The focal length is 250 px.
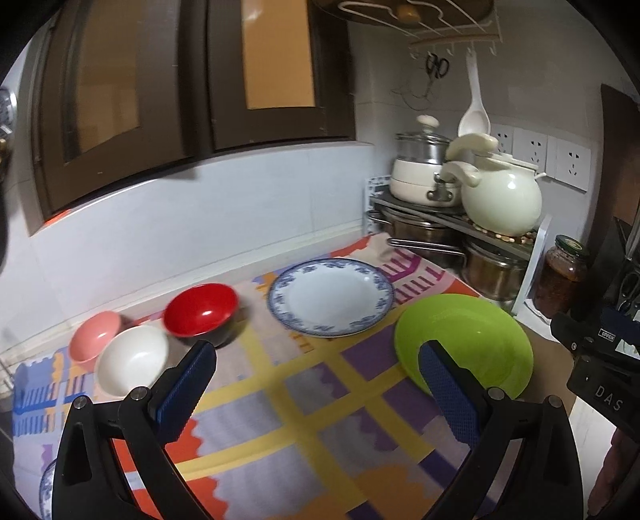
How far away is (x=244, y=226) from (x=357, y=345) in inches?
11.47

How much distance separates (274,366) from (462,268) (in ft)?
1.290

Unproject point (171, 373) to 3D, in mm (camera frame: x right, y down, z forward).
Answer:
(-54, 37, 74)

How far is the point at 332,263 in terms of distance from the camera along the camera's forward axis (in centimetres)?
50.1

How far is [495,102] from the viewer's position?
0.333 meters

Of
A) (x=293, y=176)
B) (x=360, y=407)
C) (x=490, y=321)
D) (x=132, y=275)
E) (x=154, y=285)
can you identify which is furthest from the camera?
(x=293, y=176)

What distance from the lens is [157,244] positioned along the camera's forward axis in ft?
1.189

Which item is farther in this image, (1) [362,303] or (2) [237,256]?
(2) [237,256]

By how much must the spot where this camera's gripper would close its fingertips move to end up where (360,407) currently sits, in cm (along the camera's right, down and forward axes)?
(4.8, 11.7, 11.3)

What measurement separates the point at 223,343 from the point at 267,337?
70 mm

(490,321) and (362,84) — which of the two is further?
(362,84)

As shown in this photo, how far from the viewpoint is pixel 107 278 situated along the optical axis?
323 millimetres

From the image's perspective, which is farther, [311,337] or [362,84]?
[362,84]

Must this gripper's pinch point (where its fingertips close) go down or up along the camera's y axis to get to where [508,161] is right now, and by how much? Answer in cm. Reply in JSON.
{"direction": "up", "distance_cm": 19.5}

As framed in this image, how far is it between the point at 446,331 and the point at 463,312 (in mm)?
56

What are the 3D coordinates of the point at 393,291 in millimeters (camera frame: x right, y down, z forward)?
(128, 32, 405)

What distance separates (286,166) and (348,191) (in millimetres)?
165

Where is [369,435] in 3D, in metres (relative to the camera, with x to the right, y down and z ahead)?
(0.053, 0.170, 0.212)

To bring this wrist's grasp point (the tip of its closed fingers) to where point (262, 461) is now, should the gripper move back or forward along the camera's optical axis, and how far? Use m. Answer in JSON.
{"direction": "forward", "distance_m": 0.060}

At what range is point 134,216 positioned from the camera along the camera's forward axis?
31.8cm

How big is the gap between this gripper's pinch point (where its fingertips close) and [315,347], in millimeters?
210

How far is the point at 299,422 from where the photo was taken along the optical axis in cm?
23.2

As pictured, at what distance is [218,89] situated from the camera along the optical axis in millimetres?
346

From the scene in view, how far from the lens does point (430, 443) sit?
7.50 inches

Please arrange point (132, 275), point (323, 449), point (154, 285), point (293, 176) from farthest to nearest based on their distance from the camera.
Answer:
1. point (293, 176)
2. point (154, 285)
3. point (132, 275)
4. point (323, 449)

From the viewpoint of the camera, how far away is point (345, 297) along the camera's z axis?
41.6 centimetres

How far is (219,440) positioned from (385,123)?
0.667 m
